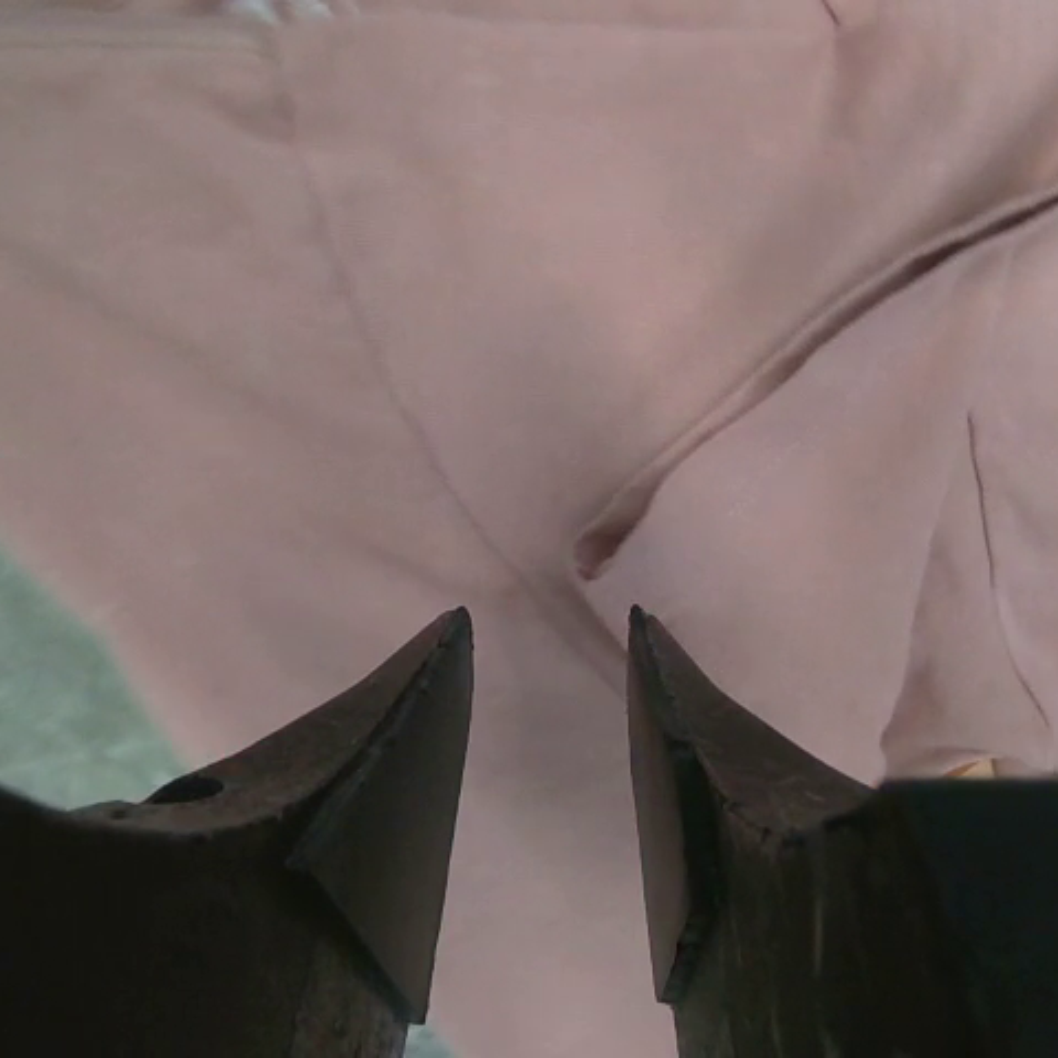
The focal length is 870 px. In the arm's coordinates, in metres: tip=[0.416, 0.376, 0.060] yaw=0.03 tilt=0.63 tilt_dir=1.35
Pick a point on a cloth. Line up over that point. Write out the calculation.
Cloth: at (807, 329)
Where the gripper would land: (522, 566)
Offset right in the image ≈ 0.059 m
Offset up in the image ≈ 0.048 m
Image right, in the arm's axes = (cos(yaw), sin(yaw)) = (cos(0.03), sin(0.03)) = (1.000, 0.030)
Image up, in the arm's axes = (-sin(yaw), cos(yaw)) = (-0.030, 1.000)
Move = offset right · image right + offset up · image up = 0.059 · (1.000, 0.030) + 0.048 · (-0.030, 1.000) = (0.058, 0.050) m
Target = tip + move = (0.416, 0.376) + (0.058, 0.050) = (0.474, 0.426) m
Distance to move = √(0.058² + 0.050²) = 0.077 m
Already lined up (within 0.02 m)? 0.077 ≥ 0.02, so no
